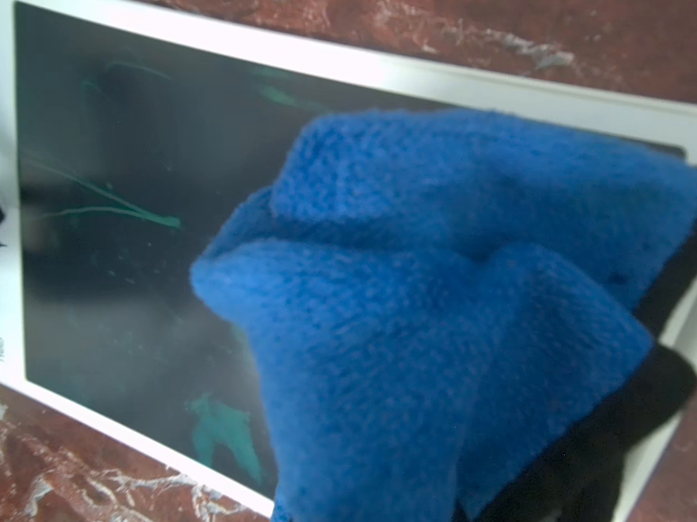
Okay, how far behind the spot at 498,81 does the spot at 72,499 sit? Report lengths in mm. 94 millimetres
Okay, how far behind the spot at 50,59 does the spot at 67,454 sit? Report lengths in mm. 40 millimetres
Okay, how far behind the spot at 121,309 does the spot at 20,436 sit? Report lengths in mm. 40 millimetres
How long would a straight line from the spot at 67,454 to the spot at 72,493 be? Report lengths in mm. 21 millimetres
Compute the depth of the spot at 72,493 in camera coordinates. Report lengths in mm. 188 millimetres
What's the distance between the spot at 72,499 and the spot at 121,309? Report lengths in mm. 107 millimetres
Between the spot at 20,436 and the spot at 50,59, what's the distance? Report lengths in mm. 164 millimetres
